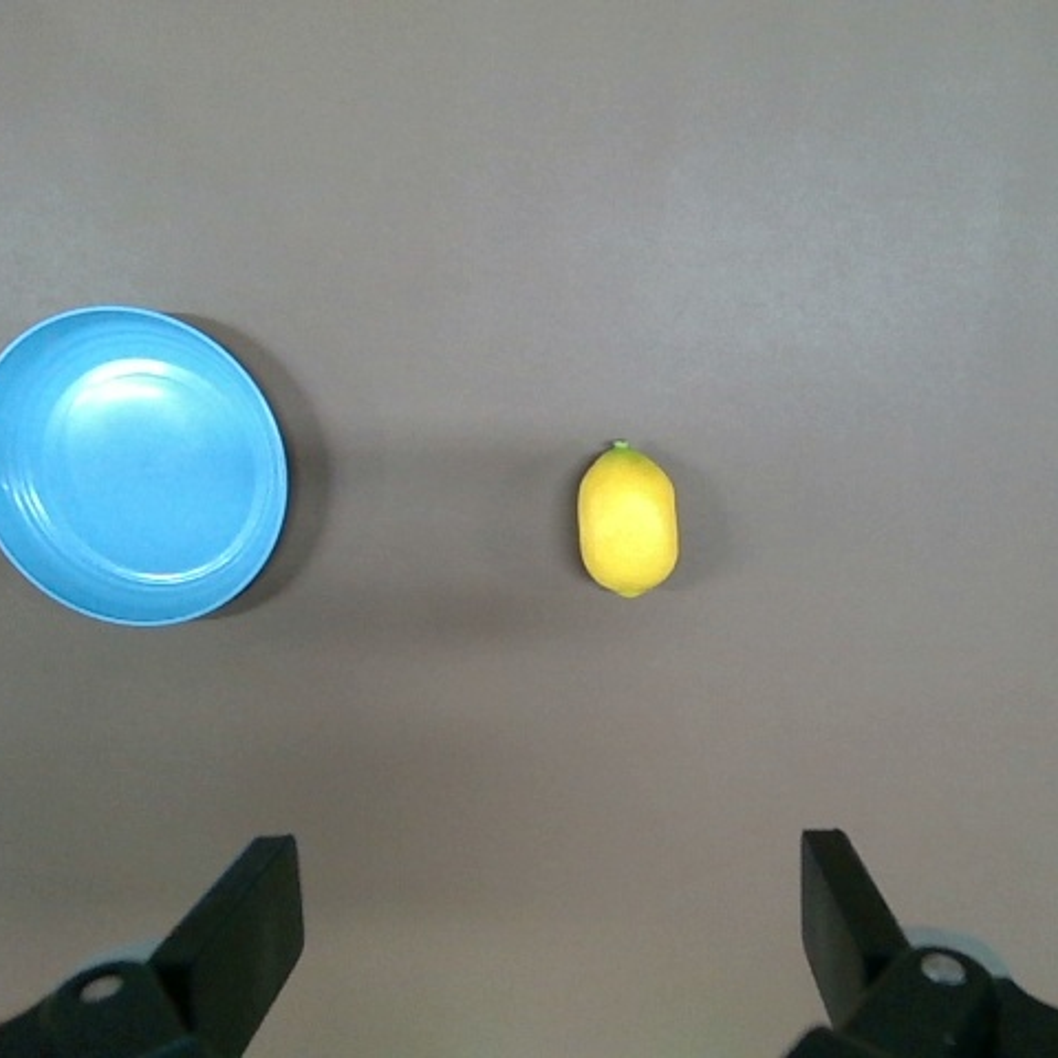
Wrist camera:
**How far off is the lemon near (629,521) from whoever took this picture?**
approx. 18.9 inches

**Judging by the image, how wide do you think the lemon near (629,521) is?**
approx. 2.3 inches

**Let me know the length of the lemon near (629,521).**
approx. 3.6 inches

